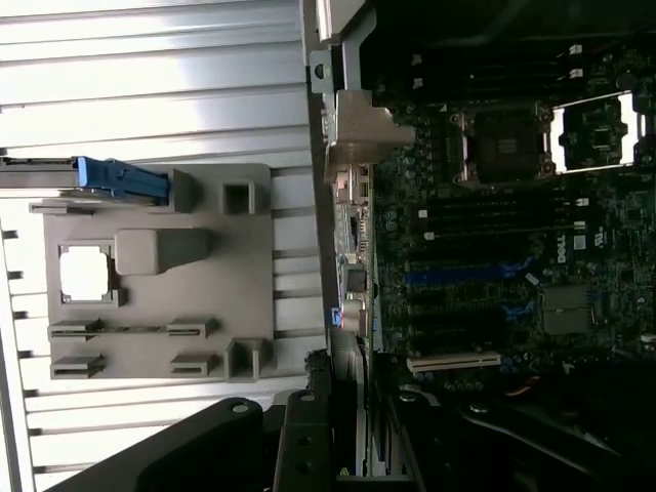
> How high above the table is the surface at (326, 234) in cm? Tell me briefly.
Its height is 1.5 centimeters.
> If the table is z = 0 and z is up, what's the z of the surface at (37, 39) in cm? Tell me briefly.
Its height is 0.0 centimeters.
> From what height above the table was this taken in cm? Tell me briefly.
It's 39.3 centimeters up.
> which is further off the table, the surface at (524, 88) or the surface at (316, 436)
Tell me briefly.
It's the surface at (316, 436).
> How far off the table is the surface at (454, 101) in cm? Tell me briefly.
Its height is 1.7 centimeters.
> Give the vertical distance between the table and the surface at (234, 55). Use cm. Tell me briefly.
It's 0.0 centimeters up.
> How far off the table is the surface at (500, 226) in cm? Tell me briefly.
Its height is 1.5 centimeters.
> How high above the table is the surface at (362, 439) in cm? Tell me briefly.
Its height is 26.7 centimeters.
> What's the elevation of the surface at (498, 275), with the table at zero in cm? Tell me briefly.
Its height is 1.7 centimeters.
